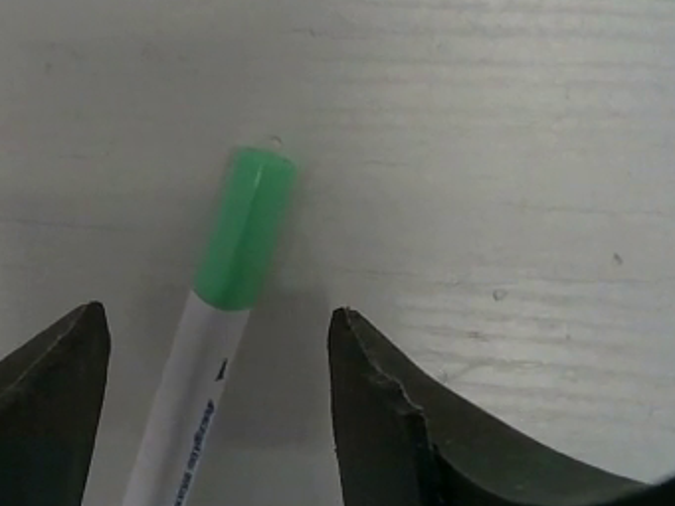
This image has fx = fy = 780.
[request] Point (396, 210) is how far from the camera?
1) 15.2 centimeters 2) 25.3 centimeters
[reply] 1
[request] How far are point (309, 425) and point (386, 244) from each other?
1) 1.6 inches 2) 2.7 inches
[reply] 1
